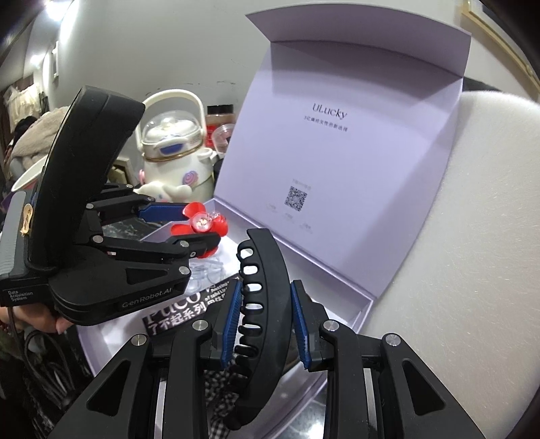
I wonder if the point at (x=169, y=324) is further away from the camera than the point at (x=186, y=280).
Yes
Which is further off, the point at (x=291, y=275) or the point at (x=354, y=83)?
point at (x=291, y=275)
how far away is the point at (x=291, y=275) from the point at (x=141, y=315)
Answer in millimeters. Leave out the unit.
178
